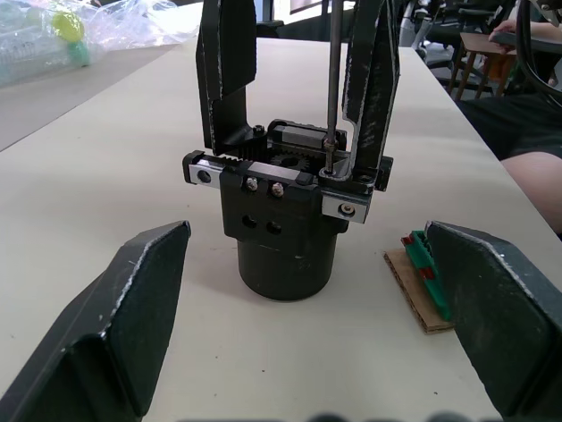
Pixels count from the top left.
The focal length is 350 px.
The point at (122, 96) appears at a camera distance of 38.1 cm.
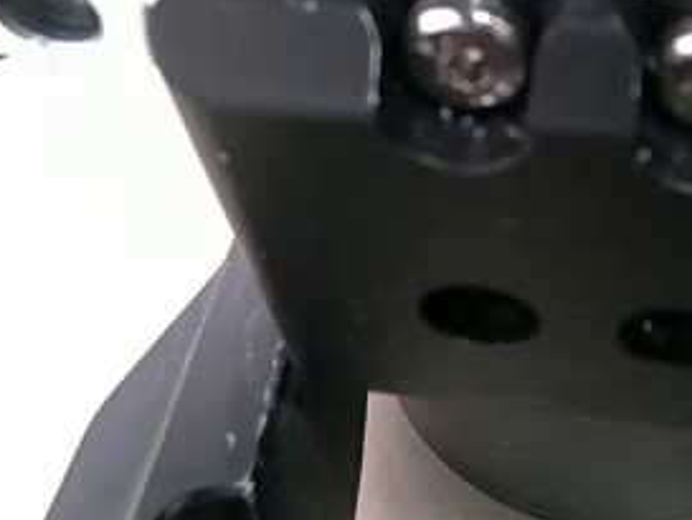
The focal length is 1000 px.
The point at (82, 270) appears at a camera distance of 11.4 cm.
